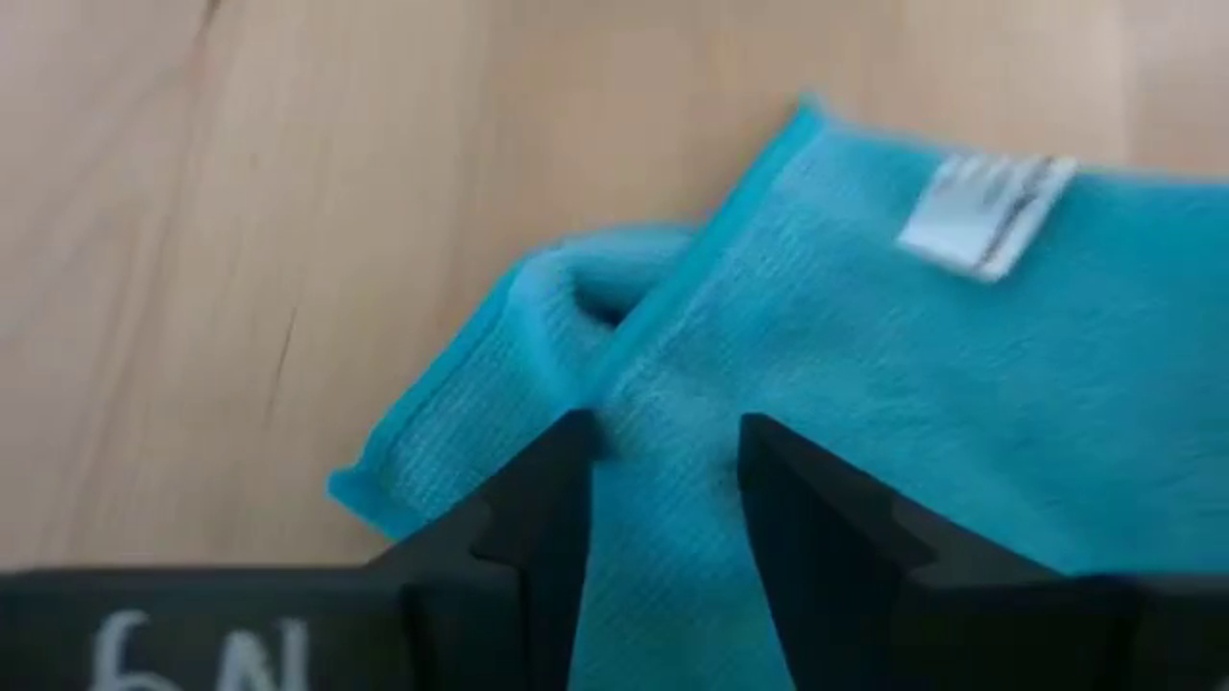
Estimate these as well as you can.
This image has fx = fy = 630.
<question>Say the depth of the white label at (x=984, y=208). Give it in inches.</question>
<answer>Roughly 5.1 in from the viewpoint.</answer>
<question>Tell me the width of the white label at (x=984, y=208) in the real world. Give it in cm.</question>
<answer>Approximately 2.4 cm.</answer>
